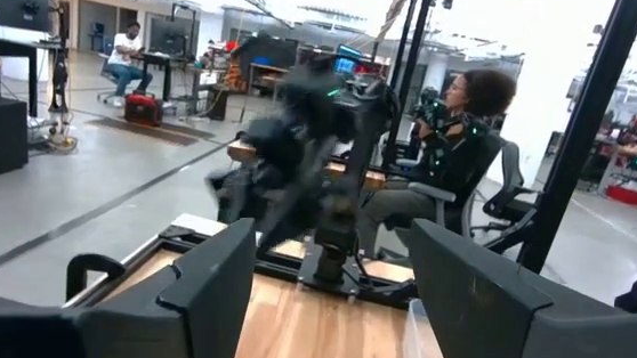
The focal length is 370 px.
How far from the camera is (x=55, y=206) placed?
8.337 ft

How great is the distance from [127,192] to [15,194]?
2.457 ft

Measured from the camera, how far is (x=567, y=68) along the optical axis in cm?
446.2

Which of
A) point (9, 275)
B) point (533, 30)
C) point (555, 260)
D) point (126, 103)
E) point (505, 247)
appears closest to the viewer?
point (505, 247)

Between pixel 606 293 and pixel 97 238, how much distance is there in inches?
147.27

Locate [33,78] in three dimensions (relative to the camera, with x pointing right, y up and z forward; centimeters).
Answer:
(-287.0, 101.7, 356.9)

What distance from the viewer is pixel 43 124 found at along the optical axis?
3.559 m

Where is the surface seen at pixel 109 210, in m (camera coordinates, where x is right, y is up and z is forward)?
(-1.546, -0.232, 2.662)

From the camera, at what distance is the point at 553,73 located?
4513 mm

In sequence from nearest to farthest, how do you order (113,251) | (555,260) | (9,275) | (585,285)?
(9,275) < (113,251) < (585,285) < (555,260)

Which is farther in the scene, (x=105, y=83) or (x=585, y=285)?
(x=105, y=83)

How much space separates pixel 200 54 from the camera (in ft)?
17.004

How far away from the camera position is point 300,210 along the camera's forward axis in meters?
0.413

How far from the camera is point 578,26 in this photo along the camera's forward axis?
14.299ft

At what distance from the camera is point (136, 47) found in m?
4.982

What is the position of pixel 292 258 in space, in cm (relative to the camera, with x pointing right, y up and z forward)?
(-6.0, -18.1, 84.6)

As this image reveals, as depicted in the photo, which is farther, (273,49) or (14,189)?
(273,49)

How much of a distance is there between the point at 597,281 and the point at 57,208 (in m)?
4.267

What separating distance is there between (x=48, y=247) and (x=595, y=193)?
667.7 centimetres

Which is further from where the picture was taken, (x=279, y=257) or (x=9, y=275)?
(x=9, y=275)

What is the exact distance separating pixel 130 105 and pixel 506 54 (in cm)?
504.9

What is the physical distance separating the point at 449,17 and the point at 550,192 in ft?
15.778

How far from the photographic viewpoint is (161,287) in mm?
64
